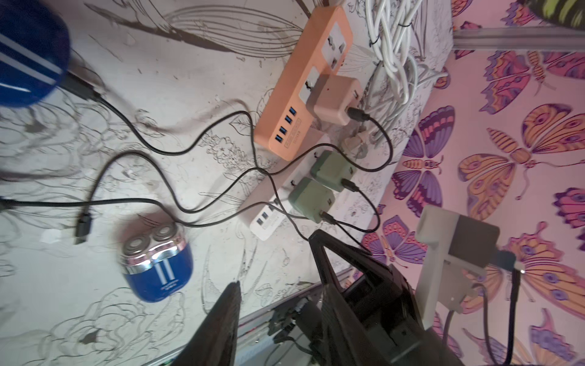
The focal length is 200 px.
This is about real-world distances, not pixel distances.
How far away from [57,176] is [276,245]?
0.28m

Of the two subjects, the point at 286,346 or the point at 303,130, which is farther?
the point at 286,346

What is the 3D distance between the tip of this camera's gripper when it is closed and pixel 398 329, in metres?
0.10

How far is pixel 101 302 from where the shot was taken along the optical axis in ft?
0.64

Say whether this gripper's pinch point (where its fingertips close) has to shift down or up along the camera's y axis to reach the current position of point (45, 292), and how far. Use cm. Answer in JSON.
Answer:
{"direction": "down", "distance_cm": 3.4}

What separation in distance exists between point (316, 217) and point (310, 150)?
3.14 inches

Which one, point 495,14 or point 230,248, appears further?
point 495,14

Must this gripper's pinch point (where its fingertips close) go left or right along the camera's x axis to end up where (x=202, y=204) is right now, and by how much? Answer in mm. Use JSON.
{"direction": "left", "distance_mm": 89}

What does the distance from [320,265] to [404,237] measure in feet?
1.84

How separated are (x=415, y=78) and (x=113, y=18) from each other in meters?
0.46

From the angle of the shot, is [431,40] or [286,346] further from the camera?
[286,346]

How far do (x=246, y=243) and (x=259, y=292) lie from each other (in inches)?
5.12

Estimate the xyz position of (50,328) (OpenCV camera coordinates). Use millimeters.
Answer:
(-197, 119, 174)

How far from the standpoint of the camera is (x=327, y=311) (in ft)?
0.24

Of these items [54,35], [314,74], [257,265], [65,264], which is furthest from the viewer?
[257,265]

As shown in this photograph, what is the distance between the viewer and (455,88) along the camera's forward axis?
1.987 feet

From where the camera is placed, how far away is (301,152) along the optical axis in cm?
27.5

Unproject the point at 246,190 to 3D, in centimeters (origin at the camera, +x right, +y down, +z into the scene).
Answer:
(-4.7, 1.3, 26.2)

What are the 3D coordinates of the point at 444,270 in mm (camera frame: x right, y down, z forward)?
(128, 67, 161)

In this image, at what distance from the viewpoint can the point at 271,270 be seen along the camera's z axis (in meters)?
0.38

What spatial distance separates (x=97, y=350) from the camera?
0.21m

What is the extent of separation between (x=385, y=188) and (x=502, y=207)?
0.27 m

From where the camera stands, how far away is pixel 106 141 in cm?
15.2

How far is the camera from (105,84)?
5.55 inches

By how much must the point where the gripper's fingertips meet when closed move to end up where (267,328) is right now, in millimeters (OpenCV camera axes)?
(-33, 251, 349)

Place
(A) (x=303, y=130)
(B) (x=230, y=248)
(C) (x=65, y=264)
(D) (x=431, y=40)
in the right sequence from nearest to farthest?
(C) (x=65, y=264)
(A) (x=303, y=130)
(B) (x=230, y=248)
(D) (x=431, y=40)

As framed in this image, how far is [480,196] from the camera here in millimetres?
544
